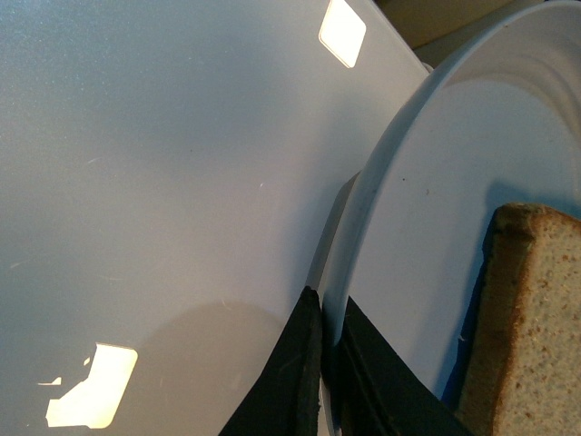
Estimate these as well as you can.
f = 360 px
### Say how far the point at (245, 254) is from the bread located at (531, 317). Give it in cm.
From the point at (245, 254) to the bread located at (531, 317) it is 28.2 cm.

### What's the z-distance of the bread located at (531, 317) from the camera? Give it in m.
The depth of the bread located at (531, 317) is 0.132 m.

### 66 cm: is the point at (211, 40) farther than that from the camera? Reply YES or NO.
NO

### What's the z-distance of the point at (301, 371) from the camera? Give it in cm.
The z-distance from the camera to the point at (301, 371) is 6.9 cm.

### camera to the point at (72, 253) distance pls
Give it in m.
Looking through the camera, the point at (72, 253) is about 0.284 m away.

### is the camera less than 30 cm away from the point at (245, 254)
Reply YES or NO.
NO

